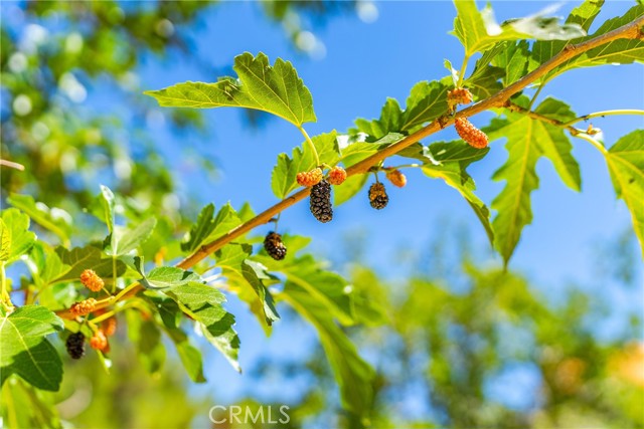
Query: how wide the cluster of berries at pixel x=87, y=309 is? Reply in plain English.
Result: Roughly 2.4 centimeters.
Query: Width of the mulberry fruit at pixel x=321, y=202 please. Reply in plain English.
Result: About 0.9 centimeters, judging by the image.
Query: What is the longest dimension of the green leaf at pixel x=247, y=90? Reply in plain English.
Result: My estimate is 7.5 centimeters.
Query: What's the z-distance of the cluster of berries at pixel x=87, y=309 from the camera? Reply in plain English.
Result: The camera is 42.2 centimeters from the cluster of berries at pixel x=87, y=309.
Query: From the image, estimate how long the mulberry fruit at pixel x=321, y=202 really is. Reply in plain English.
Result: Approximately 1.9 centimeters.
